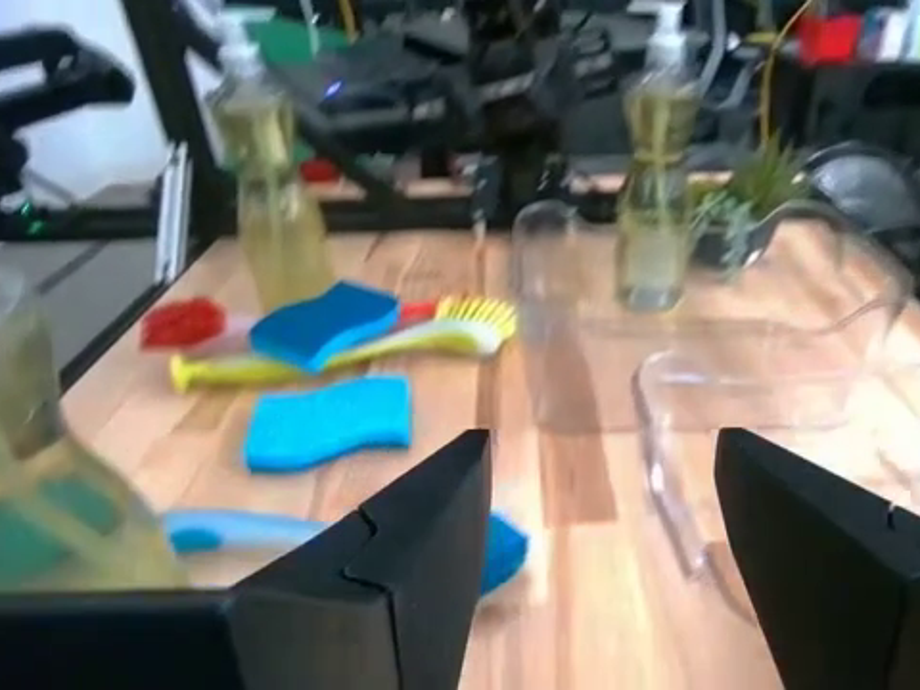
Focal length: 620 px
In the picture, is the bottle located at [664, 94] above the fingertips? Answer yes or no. Yes
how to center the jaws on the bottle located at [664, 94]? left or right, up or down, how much Right 7.1 centimetres; up 6.9 centimetres
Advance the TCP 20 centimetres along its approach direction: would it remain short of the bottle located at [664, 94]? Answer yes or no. Yes
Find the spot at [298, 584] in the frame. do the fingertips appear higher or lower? Higher
